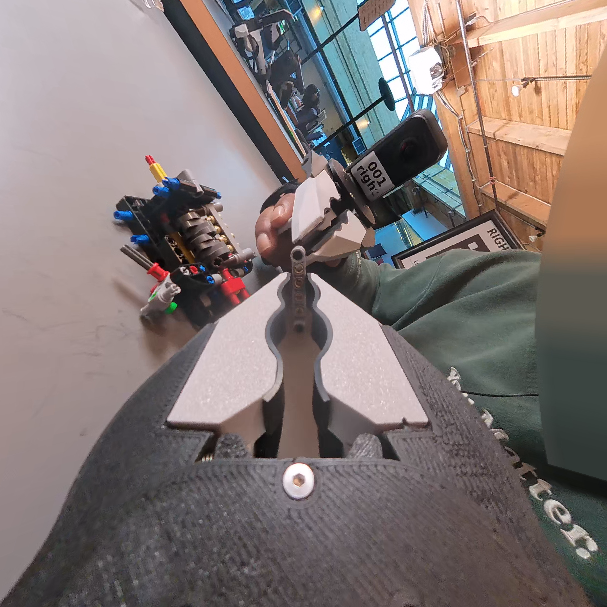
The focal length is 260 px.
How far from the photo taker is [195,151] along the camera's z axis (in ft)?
0.946

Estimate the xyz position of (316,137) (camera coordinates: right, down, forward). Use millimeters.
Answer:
(194, -2377, 3757)

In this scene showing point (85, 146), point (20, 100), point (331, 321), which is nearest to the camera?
point (331, 321)

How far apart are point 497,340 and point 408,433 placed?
0.286 metres

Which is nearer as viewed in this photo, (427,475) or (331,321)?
(427,475)

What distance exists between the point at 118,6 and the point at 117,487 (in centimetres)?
47.7

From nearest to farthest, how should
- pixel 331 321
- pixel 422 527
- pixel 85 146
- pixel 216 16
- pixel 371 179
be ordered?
1. pixel 422 527
2. pixel 331 321
3. pixel 85 146
4. pixel 371 179
5. pixel 216 16

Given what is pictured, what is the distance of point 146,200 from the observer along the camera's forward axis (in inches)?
6.57

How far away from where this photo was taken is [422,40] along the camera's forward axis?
4.058m

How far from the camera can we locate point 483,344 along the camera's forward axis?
11.51 inches

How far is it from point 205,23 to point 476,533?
70.5 cm

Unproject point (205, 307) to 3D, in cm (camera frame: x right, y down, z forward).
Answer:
(-6.2, 0.3, 16.7)

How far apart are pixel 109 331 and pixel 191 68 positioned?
0.522 m

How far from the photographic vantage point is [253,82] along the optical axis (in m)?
0.536

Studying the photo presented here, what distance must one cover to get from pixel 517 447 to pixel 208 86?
67.4 centimetres

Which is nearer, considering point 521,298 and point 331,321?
point 331,321

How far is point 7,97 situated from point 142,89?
163 mm

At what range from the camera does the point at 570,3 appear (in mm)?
2385

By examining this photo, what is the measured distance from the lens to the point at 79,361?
0.102 metres

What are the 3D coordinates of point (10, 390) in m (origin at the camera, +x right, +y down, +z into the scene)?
(-0.092, 0.027, 0.082)

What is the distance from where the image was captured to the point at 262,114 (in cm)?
54.5

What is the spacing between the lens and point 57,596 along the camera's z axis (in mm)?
38
